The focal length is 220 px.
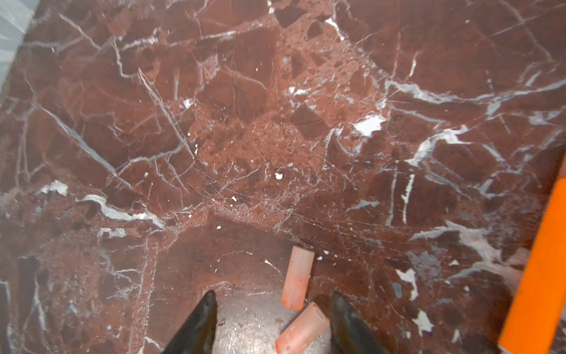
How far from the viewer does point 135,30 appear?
270mm

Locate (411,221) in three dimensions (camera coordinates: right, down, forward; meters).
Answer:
(0.085, 0.028, 0.154)

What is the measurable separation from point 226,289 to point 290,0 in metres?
0.25

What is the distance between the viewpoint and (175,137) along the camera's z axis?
21.8 centimetres

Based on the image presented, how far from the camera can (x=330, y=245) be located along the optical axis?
0.16m

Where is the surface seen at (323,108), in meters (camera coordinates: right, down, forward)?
(0.033, -0.053, 0.185)

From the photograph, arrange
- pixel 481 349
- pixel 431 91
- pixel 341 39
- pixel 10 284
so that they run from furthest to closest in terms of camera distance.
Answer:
pixel 10 284 → pixel 341 39 → pixel 431 91 → pixel 481 349

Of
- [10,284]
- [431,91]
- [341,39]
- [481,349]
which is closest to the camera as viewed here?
[481,349]

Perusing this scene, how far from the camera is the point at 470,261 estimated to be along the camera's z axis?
142 millimetres

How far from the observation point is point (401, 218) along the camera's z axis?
0.510 ft

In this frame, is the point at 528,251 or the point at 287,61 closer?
the point at 528,251

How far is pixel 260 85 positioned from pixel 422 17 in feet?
0.46

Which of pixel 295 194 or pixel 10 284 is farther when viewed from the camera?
pixel 10 284

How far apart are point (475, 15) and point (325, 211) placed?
175mm

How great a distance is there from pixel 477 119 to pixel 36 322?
1.388 ft

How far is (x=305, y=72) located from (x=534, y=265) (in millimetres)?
187

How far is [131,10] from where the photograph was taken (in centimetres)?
28.1

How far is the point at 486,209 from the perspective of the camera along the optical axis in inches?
5.73

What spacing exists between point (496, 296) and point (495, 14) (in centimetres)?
17.9

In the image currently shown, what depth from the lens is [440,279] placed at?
14.3 centimetres

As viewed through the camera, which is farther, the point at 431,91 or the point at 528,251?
the point at 431,91

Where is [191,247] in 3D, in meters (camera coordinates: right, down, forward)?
(-0.079, 0.057, 0.188)

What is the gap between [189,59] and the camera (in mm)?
236
